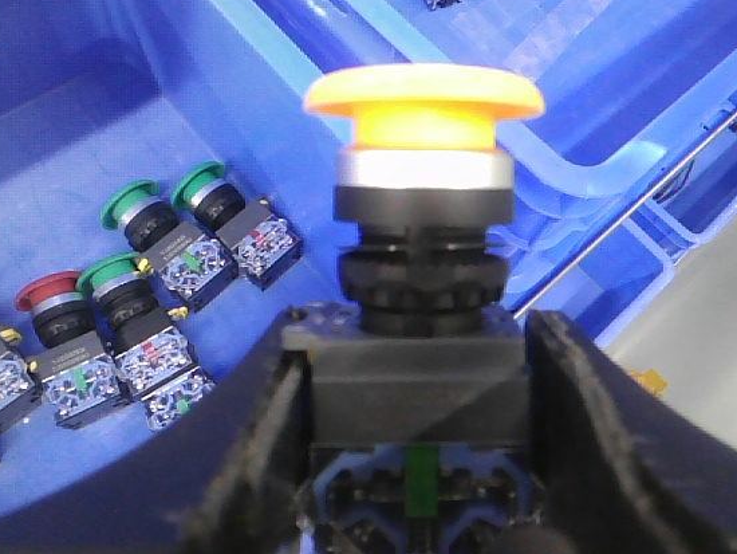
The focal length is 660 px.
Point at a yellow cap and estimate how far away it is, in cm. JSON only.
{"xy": [404, 105], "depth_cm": 8.4}
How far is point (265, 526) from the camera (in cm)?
6.8
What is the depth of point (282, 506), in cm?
7.5
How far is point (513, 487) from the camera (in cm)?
8.6
